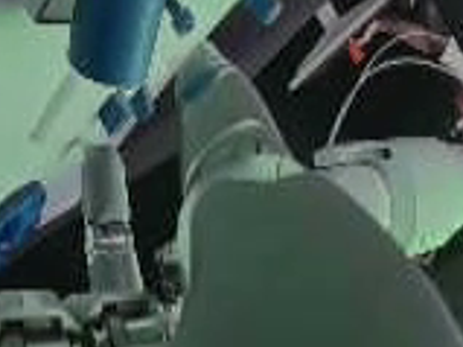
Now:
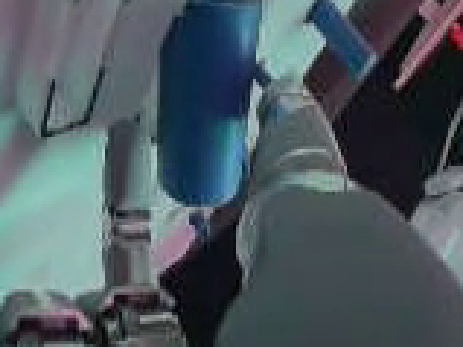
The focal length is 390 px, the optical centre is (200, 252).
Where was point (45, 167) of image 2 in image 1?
out of view
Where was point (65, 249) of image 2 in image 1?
out of view
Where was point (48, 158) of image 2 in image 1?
out of view
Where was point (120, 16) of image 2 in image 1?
out of view
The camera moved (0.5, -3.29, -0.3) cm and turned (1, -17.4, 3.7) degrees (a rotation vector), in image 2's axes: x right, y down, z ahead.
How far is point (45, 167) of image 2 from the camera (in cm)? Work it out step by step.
Match in image 1: out of view, so can't triangulate
Estimated depth ~ 14.5 cm
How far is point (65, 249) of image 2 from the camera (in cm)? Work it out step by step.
Match in image 1: out of view, so can't triangulate
Estimated depth ~ 21.0 cm
